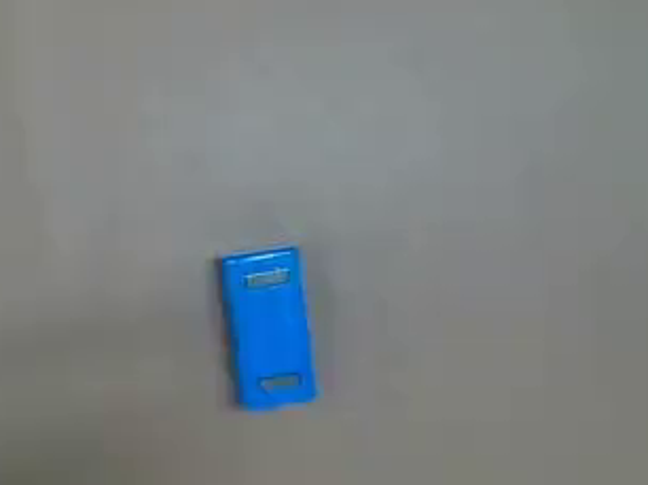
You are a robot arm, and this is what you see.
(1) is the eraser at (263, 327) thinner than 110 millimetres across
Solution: Yes.
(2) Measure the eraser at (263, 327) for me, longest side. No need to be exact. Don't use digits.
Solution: One hundred eleven millimetres.
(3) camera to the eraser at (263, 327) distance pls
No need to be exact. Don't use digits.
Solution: Five hundred sixty-two millimetres.
